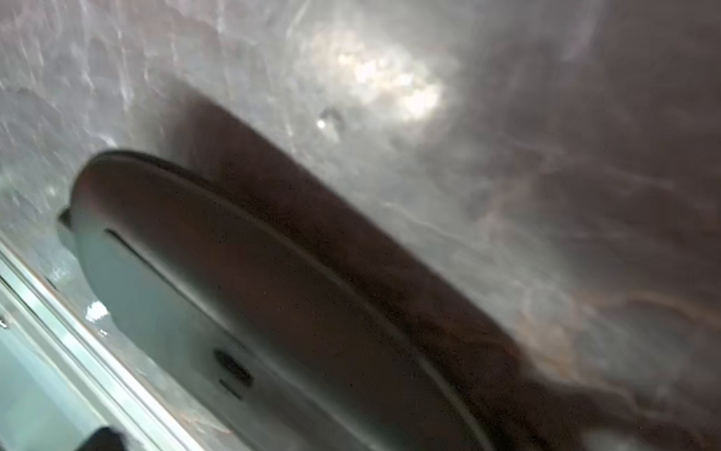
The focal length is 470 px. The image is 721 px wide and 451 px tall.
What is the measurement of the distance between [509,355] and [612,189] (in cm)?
3.6

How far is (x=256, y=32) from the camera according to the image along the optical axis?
0.281 ft

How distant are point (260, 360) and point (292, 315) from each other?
0.037 ft

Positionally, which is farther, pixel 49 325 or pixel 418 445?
pixel 49 325

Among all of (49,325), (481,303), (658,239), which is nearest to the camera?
(658,239)

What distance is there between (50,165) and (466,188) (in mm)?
152

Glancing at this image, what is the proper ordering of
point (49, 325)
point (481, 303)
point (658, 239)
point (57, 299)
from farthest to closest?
1. point (49, 325)
2. point (57, 299)
3. point (481, 303)
4. point (658, 239)

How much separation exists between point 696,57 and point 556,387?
0.182 feet

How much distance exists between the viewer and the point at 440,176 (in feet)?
0.267

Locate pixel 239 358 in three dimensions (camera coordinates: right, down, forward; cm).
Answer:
(-2.4, 2.4, 9.4)

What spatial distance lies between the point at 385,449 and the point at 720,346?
5.1cm

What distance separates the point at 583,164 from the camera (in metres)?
0.069

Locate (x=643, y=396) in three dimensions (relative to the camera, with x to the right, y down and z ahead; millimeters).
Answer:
(44, 25, 83)

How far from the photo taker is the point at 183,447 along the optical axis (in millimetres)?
217

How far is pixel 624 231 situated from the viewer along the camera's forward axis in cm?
7.1

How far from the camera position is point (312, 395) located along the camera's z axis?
8.7 cm

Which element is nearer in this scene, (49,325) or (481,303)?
(481,303)

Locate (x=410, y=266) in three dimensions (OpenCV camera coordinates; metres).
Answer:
(0.009, 0.007, 0.094)

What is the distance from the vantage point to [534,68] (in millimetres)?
66

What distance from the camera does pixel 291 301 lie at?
8.7 centimetres

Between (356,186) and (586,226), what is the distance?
0.127ft

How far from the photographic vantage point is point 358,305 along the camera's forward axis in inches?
3.48

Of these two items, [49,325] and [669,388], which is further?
[49,325]
